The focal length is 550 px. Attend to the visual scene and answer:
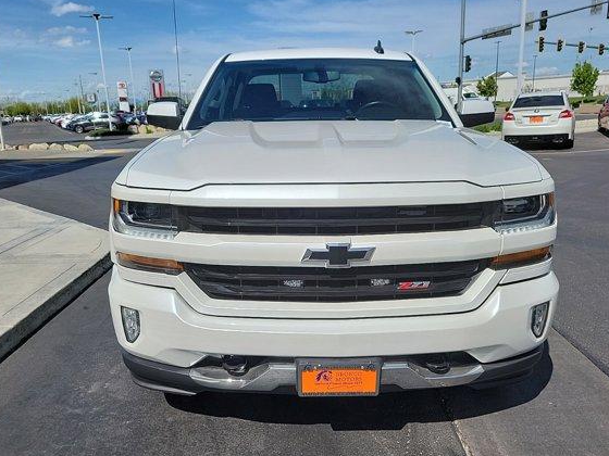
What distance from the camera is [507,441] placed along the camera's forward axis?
263cm

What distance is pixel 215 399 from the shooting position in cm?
303

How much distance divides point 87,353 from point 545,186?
298cm

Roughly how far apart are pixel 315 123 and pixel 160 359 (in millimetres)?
1718

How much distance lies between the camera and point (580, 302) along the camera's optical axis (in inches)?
170

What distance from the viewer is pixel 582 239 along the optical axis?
243 inches

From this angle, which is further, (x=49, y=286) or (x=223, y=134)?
(x=49, y=286)

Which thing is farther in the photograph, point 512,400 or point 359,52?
point 359,52

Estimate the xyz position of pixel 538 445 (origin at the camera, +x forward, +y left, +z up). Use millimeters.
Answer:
(2585, -1110, -1033)

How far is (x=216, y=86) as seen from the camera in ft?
13.4

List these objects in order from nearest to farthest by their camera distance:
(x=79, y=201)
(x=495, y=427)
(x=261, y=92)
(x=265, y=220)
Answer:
1. (x=265, y=220)
2. (x=495, y=427)
3. (x=261, y=92)
4. (x=79, y=201)

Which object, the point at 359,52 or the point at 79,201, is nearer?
the point at 359,52

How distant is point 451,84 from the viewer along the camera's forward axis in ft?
226

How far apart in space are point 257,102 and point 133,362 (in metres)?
2.16

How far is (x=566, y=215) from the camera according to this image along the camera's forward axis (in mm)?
7408

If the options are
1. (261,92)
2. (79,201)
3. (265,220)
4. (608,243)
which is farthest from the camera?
(79,201)

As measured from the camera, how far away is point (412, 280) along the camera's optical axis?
2.28 m

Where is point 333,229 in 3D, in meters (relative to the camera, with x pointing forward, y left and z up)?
(2.20, -0.12, -0.01)

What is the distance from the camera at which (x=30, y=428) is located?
2811 millimetres

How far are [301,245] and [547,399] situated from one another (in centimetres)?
178

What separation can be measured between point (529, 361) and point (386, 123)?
161 cm

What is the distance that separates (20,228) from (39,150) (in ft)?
60.7

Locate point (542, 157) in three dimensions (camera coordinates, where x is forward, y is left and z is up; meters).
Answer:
(13.96, -6.05, 1.79)
